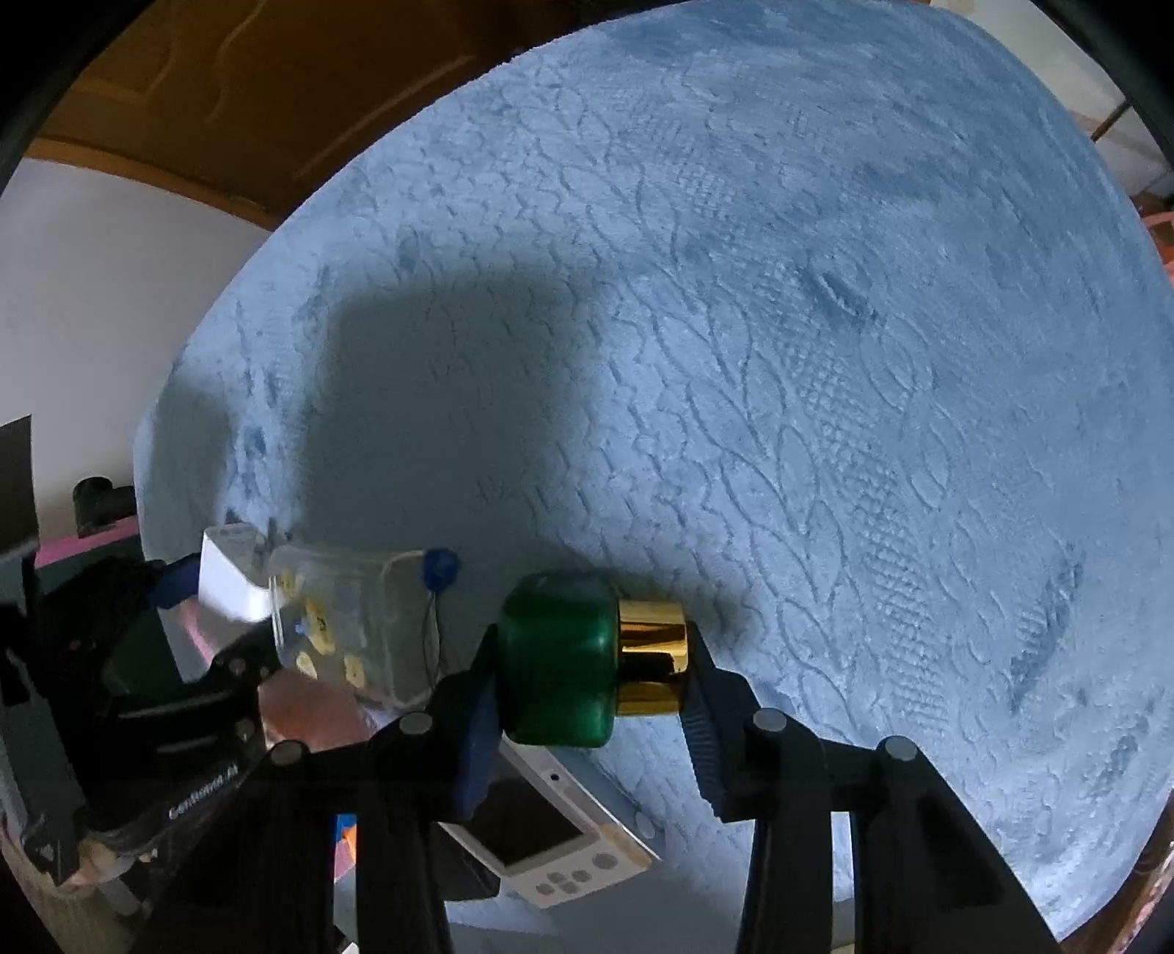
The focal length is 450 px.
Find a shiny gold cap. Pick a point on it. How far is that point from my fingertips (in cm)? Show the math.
Where the fingertips would meet: at (597, 643), depth ≈ 12.9 cm
Shiny gold cap: at (652, 658), depth ≈ 9.9 cm
Ahead = object depth - fingertip depth = 9.9 - 12.9 = -3.0 cm
Right of the fingertips ≈ 1.2 cm
Down from the fingertips ≈ -0.5 cm
Distance = sqrt(ahead^2 + right^2 + down^2) = sqrt((-3.0)^2 + 1.2^2 + (-0.5)^2) = 3.3 cm
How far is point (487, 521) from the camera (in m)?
0.131
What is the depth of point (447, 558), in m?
0.134
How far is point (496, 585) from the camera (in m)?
0.133
